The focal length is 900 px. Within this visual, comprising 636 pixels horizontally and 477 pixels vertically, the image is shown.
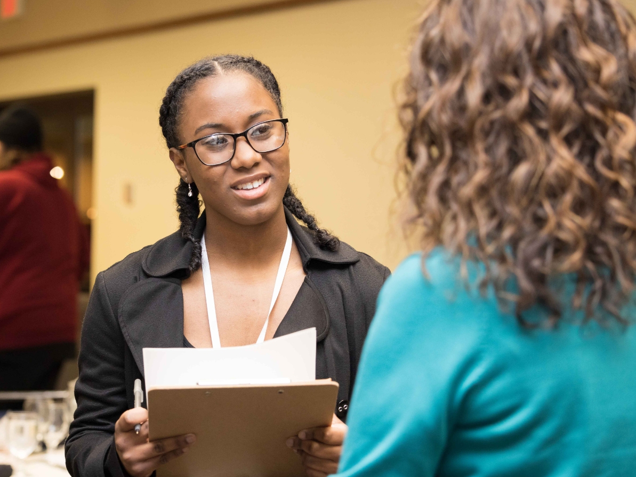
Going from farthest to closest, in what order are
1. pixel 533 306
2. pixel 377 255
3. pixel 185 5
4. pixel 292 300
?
pixel 185 5 → pixel 377 255 → pixel 292 300 → pixel 533 306

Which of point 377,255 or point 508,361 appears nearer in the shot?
point 508,361

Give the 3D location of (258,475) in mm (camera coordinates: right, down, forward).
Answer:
(-92, 367, 1398)

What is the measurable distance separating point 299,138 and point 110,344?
3.48 m

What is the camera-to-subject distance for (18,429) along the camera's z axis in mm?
2409

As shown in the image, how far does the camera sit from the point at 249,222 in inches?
61.2

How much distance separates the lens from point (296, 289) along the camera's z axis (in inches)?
62.4

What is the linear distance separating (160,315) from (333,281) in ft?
1.00

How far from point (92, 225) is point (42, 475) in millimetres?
4330

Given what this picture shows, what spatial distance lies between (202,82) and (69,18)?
5.11 meters

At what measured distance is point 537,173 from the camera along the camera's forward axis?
85cm

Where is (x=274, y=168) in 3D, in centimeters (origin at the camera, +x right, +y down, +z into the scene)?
(-7, -12, 156)

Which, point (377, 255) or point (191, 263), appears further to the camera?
point (377, 255)

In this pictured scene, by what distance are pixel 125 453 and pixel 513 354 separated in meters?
0.74

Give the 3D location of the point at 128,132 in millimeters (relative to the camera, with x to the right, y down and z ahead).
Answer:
(-1237, -688, 5893)

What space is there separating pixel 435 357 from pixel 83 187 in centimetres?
618

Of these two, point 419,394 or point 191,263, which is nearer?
point 419,394

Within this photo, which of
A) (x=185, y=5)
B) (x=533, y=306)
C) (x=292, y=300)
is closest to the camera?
(x=533, y=306)

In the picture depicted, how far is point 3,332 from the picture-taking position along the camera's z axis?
391 cm

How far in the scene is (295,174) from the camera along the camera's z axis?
4.90 m

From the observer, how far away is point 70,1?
20.7 feet

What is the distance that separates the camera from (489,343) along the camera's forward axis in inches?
33.3

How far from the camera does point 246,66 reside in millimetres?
1627
